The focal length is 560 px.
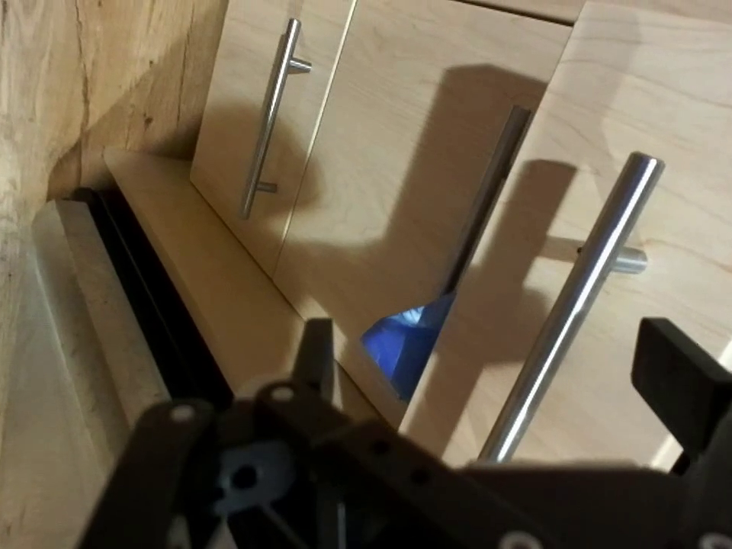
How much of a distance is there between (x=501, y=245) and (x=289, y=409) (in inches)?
6.98

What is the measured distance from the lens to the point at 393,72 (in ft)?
1.465

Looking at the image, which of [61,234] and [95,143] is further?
[95,143]

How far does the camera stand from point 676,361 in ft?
0.441

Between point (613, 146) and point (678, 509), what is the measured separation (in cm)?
17.3

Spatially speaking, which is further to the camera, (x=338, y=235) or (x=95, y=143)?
(x=95, y=143)

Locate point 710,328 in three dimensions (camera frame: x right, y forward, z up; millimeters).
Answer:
(118, 189, -18)

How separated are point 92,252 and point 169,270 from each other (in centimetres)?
13.3

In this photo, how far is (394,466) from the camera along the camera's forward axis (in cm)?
8.6

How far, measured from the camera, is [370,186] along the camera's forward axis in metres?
0.457

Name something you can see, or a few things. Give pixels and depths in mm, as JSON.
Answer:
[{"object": "taller drawer", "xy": [410, 182], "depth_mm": 418}]

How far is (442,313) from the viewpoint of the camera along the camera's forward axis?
31.8cm

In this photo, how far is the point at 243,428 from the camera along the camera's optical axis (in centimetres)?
11.3

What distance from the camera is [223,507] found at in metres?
0.114

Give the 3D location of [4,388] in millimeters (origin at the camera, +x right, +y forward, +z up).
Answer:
(-564, 887, -179)

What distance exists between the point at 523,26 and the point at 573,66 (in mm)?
123

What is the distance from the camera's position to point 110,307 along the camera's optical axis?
54.3 cm

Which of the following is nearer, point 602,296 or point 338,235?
point 602,296
